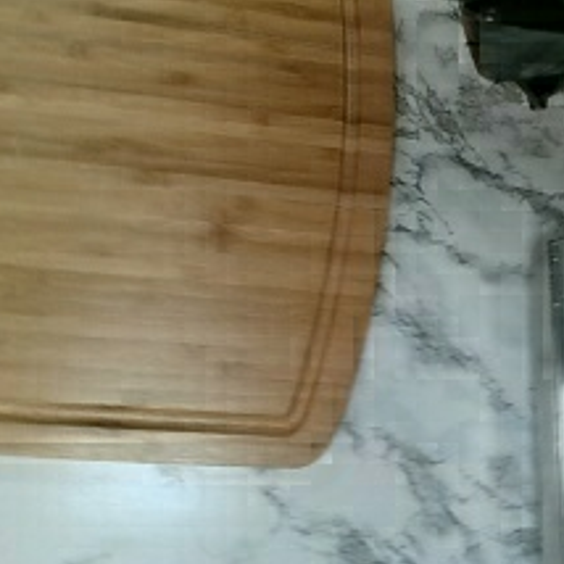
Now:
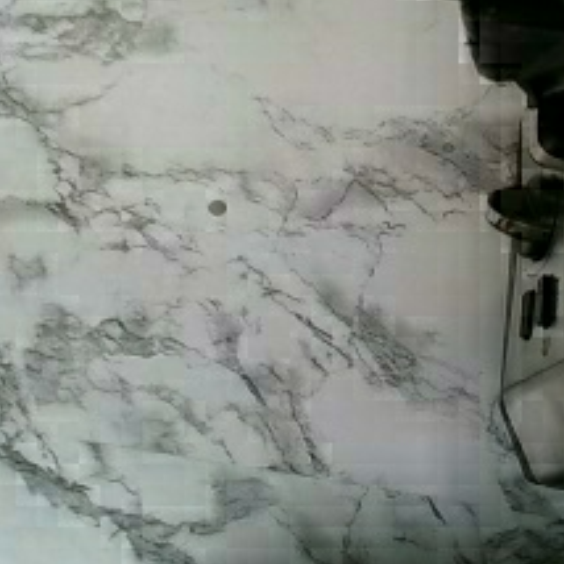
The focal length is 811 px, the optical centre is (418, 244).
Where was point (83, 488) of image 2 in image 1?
[501, 177]
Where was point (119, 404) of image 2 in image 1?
[511, 130]
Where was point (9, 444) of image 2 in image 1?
[458, 154]
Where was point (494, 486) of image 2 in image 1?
out of view
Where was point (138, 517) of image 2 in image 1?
[532, 191]
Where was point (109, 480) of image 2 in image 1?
[512, 172]
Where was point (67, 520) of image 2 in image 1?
[496, 194]
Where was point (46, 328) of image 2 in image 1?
[462, 88]
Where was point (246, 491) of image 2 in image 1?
out of view
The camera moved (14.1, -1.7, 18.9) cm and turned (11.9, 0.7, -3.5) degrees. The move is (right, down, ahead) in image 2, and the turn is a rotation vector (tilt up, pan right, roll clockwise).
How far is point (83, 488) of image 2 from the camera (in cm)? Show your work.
Same point in image 1: (501, 177)
Lens distortion: small
Corrected for the turn = (501, 177) rotated by (-11.9, -0.7, 3.5) degrees = (490, 351)
Parallax in x = 490 - 83 = 407 px
Pixels from centre = 490 - 418 = 72 px
Depth = (focal length * move right - pixels from centre * move ahead) / parallax = (811 * 14.1 - 72 * 18.9) / 407 = (11435.1 - 1360.8) / 407 = 10074.3 / 407 = 24.8 cm
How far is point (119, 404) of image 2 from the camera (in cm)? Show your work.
Same point in image 1: (511, 130)
Lens distortion: small
Corrected for the turn = (511, 130) rotated by (-11.9, -0.7, 3.5) degrees = (502, 305)
Parallax in x = 502 - 119 = 383 px
Pixels from centre = 502 - 418 = 84 px
Depth = (focal length * move right - pixels from centre * move ahead) / parallax = (811 * 14.1 - 84 * 18.9) / 383 = (11435.1 - 1587.6) / 383 = 9847.5 / 383 = 25.7 cm
